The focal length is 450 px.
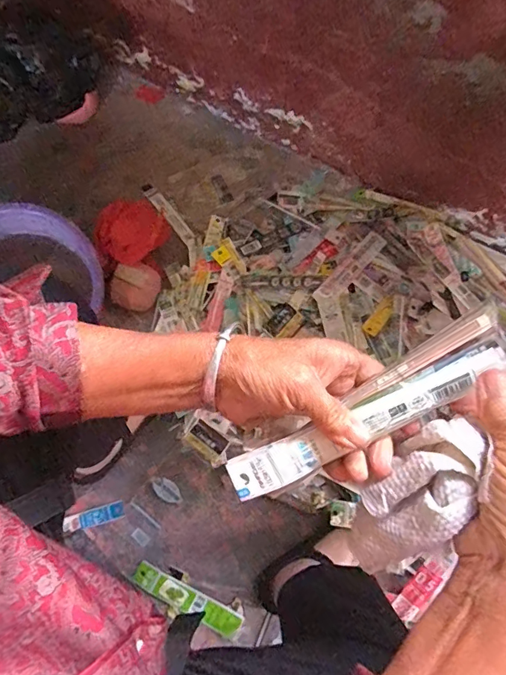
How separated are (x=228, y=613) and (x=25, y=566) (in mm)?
526

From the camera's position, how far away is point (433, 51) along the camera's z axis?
56.7cm

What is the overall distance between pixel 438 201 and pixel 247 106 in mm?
387

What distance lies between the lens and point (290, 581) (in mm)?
582

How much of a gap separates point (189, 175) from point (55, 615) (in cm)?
75.5

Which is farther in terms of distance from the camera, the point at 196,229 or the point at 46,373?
the point at 196,229

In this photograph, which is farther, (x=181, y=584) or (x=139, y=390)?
(x=181, y=584)

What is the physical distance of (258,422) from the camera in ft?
0.966

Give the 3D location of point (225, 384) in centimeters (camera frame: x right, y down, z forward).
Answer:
(-1.7, 2.9, 27.3)

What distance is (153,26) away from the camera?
792mm

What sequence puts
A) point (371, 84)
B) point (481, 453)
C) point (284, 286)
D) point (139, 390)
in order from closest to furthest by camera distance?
point (481, 453) < point (139, 390) < point (371, 84) < point (284, 286)

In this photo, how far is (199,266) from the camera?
30.47 inches

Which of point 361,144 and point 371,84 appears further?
point 361,144

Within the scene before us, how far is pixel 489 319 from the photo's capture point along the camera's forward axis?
0.257 meters

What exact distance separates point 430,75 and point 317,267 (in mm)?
316

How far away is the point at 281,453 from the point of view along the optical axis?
28.0 centimetres

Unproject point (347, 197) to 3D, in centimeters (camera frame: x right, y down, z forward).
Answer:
(17.7, -26.1, 82.9)

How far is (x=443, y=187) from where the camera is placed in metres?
0.760

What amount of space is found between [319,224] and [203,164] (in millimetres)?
257

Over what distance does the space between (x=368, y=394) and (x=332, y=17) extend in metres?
0.566

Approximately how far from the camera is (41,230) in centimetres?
72.2

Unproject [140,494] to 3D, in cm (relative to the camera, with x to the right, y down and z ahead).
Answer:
(-17.7, 24.8, 70.3)

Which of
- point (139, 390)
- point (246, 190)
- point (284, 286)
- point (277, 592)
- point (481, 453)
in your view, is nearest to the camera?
point (481, 453)
